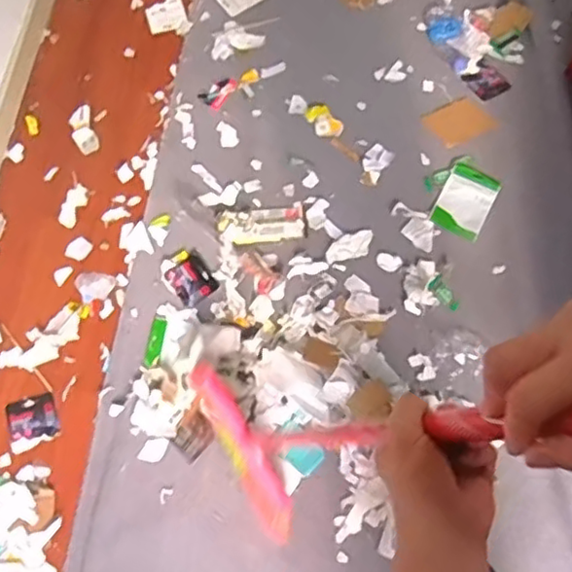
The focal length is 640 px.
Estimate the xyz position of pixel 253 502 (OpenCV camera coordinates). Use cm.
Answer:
(-6.5, 43.3, 126.9)

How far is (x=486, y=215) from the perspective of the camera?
5.154 ft

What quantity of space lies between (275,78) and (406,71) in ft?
1.160

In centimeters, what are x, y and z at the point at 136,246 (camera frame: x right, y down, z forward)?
(-35.2, -9.3, 151.3)

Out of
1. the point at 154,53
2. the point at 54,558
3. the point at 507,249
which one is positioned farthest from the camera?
the point at 154,53

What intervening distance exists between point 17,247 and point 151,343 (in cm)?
40.9

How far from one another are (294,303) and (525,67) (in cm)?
95.9

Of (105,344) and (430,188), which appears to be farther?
(430,188)

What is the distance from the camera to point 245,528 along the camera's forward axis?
1.251 meters

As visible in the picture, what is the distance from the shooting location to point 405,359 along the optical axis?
142.9 centimetres

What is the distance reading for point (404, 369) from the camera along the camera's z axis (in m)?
1.421

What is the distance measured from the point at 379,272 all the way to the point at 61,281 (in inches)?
28.94

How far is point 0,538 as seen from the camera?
1230 millimetres

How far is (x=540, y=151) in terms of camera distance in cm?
165.3

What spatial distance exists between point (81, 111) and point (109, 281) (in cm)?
50.3

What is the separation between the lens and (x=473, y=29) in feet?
6.013

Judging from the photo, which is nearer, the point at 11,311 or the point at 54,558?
the point at 54,558

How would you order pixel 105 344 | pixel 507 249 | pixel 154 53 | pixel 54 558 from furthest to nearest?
pixel 154 53 → pixel 507 249 → pixel 105 344 → pixel 54 558

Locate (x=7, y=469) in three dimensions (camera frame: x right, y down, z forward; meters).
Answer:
(-0.573, 0.377, 1.292)

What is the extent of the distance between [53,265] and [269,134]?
629 mm

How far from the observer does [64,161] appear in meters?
1.619

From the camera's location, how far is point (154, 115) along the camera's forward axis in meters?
1.693

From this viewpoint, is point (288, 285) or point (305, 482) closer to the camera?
point (305, 482)
